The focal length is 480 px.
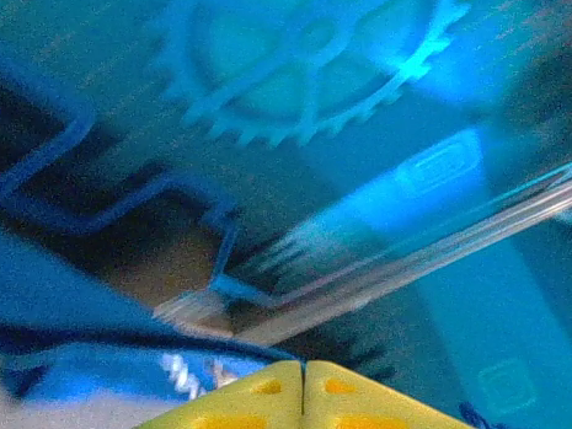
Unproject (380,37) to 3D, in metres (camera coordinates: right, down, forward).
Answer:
(0.088, -0.164, 0.439)

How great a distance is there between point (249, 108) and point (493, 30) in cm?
25.8

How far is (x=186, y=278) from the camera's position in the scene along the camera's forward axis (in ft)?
2.422

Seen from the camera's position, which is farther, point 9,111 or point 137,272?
point 137,272

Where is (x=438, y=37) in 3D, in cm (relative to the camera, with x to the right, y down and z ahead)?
(14.8, -17.2, 45.9)

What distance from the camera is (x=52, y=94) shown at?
388mm

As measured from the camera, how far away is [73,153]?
45.0cm

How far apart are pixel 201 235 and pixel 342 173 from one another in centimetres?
20.5

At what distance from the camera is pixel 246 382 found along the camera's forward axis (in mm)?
80

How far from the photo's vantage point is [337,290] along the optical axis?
3.115 feet

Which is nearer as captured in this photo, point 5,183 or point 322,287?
point 5,183

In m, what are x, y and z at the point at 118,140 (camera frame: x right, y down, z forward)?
(-0.157, -0.070, 0.454)

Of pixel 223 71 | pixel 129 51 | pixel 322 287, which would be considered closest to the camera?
pixel 129 51

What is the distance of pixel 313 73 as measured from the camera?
0.454 metres

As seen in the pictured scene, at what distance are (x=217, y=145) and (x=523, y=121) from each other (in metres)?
0.416

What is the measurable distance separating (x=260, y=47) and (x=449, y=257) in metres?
0.627

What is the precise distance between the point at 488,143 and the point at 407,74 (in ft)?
0.765

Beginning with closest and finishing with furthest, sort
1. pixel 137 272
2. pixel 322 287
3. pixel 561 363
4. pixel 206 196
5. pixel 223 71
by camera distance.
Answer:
pixel 223 71 → pixel 206 196 → pixel 137 272 → pixel 561 363 → pixel 322 287

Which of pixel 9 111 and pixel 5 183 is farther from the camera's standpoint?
pixel 5 183

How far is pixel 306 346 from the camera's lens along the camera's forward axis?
0.985 meters

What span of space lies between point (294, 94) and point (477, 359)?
2.014 ft

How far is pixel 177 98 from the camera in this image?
1.418 ft

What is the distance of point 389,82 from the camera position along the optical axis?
49.6 cm
